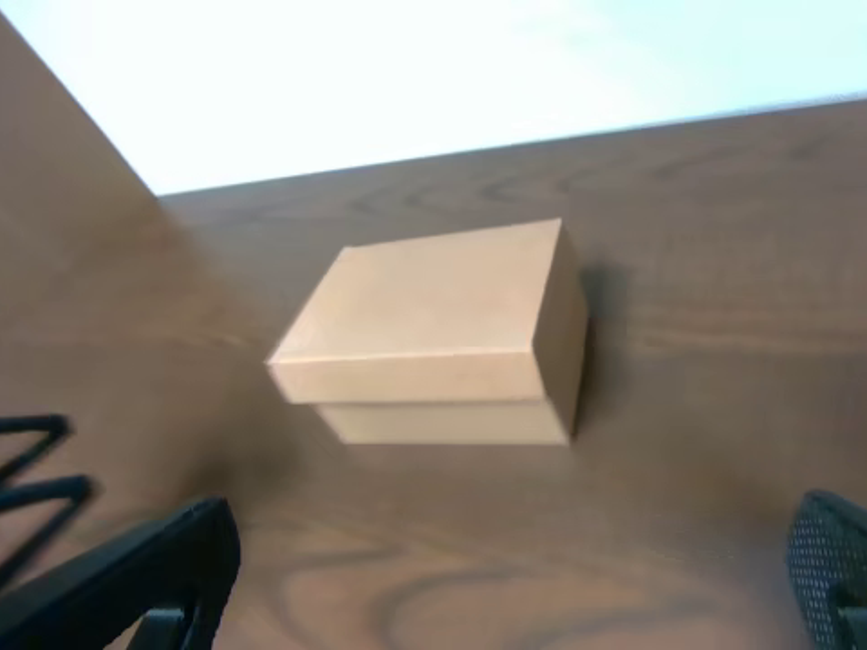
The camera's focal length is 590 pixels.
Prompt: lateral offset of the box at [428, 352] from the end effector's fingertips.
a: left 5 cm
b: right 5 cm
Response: a

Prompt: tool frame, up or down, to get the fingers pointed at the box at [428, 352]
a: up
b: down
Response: b

